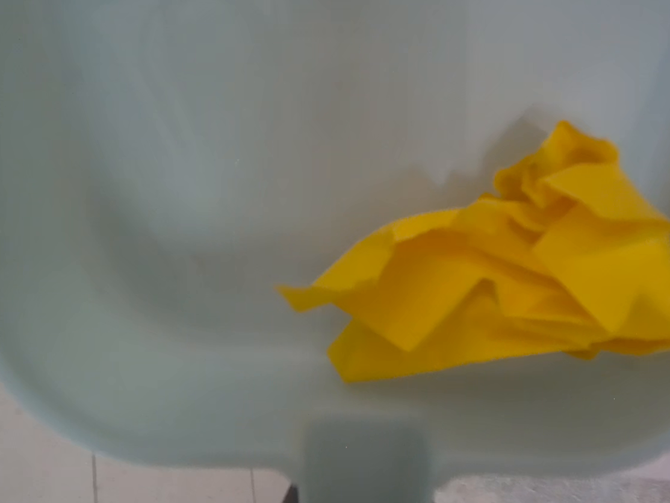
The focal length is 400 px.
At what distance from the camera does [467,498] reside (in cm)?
40.0

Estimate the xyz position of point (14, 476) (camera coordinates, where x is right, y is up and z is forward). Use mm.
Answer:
(-230, -151, 300)

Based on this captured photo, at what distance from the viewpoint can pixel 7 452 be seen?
30.2cm

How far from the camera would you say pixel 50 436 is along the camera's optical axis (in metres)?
0.316

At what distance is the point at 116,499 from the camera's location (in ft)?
1.072

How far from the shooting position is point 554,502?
0.343m

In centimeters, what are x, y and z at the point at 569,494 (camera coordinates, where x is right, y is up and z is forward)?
(20.1, -19.3, 33.5)

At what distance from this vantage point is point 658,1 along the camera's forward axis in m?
0.066

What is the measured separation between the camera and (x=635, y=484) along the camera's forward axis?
302 millimetres

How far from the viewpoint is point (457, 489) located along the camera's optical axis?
408 mm

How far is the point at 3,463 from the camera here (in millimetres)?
299
